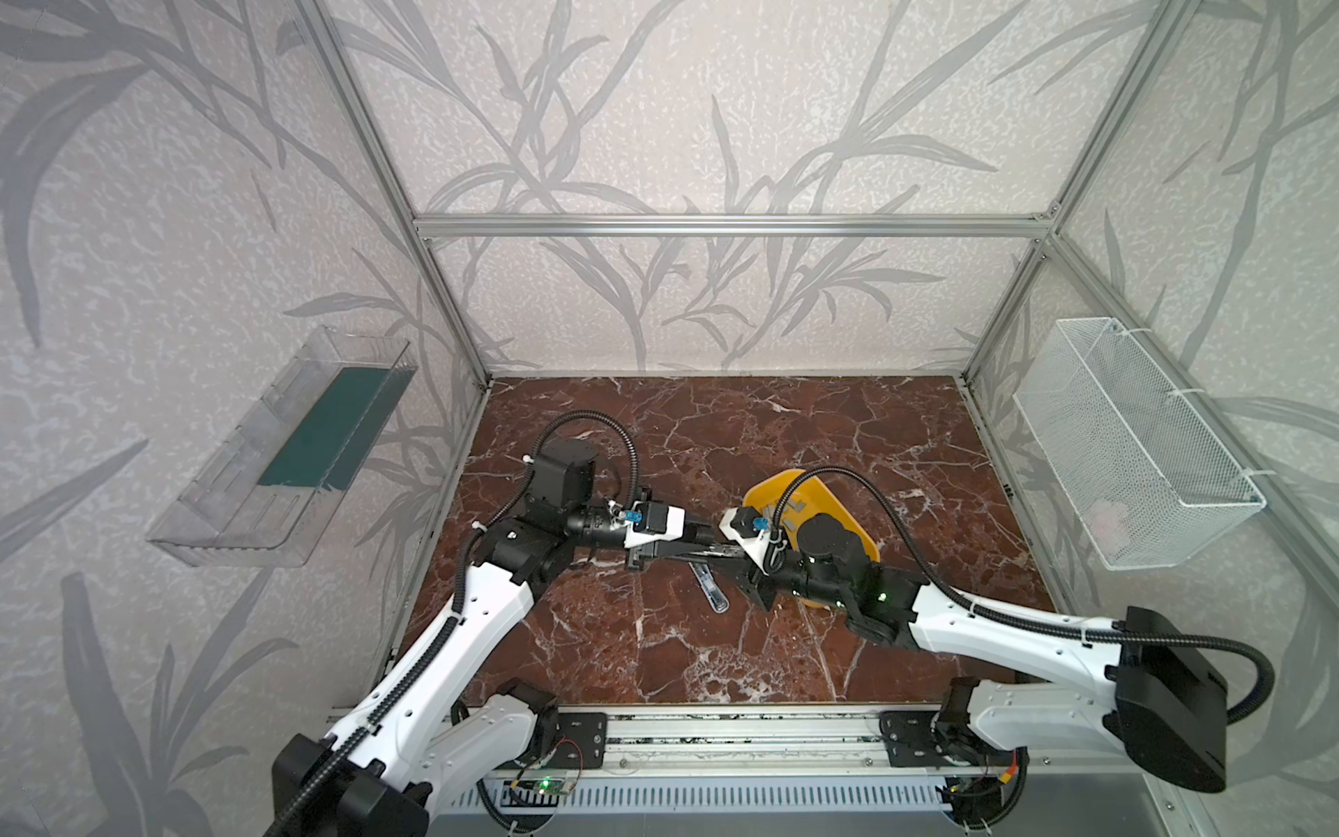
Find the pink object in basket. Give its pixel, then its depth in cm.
(1110, 521), 74.5 cm
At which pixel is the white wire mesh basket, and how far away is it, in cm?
(1161, 506), 62.3 cm
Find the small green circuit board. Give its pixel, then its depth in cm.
(547, 784), 72.3 cm
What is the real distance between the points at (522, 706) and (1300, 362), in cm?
101.0
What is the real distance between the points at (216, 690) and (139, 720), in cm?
8.2
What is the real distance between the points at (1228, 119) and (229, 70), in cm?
125.6
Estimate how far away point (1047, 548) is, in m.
1.01
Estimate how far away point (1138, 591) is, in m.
0.81
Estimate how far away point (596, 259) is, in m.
1.04
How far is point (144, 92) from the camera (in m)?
0.52
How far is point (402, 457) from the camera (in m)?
0.97
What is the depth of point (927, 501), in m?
1.03
